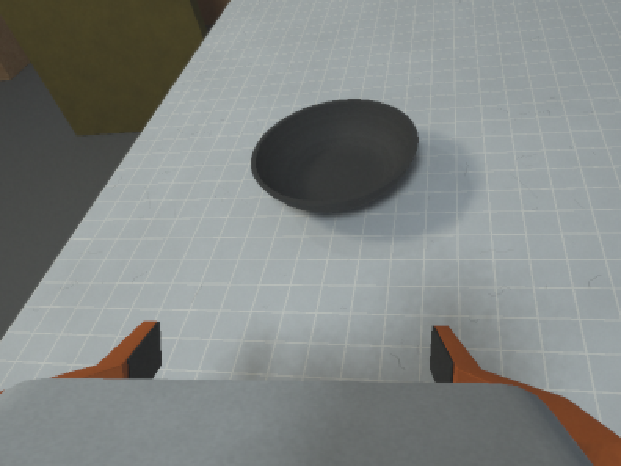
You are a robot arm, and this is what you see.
[request] Of the spot at (x=582, y=134) and the spot at (x=259, y=93), which lies nearer to the camera? Use a full sentence.
[reply] The nearer to the camera, of the spot at (x=582, y=134) and the spot at (x=259, y=93), is the spot at (x=582, y=134).
[request] Depth of the bowl at (x=334, y=154) from the viewer, in mm? Use a full sentence.
[reply] From where the picture was taken, the bowl at (x=334, y=154) is about 334mm away.
[request] please estimate depth for the spot at (x=35, y=154)
Report lengths in mm. Use a full sentence.
[reply] Seen from the camera, the spot at (x=35, y=154) lies at a depth of 1812mm.
[request] Please compute the straight-line distance between the bowl at (x=334, y=154) and the spot at (x=35, y=154). Report lengths in mm. Use a full sentence.
[reply] A straight line from the bowl at (x=334, y=154) to the spot at (x=35, y=154) would be 1767mm long.
[request] From the camera, how far is the spot at (x=192, y=275), in mm? Use a full sentence.
[reply] In this image, the depth of the spot at (x=192, y=275) is roughly 291mm.
[request] Please tell me the depth of the spot at (x=513, y=14) as seen from the camera. Report lengths in mm. Use a full sentence.
[reply] The spot at (x=513, y=14) appears at a camera distance of 423mm.
[request] Give me the depth of the spot at (x=87, y=104). Report lengths in mm. Use a full sentence.
[reply] The spot at (x=87, y=104) sits 1726mm from the camera.
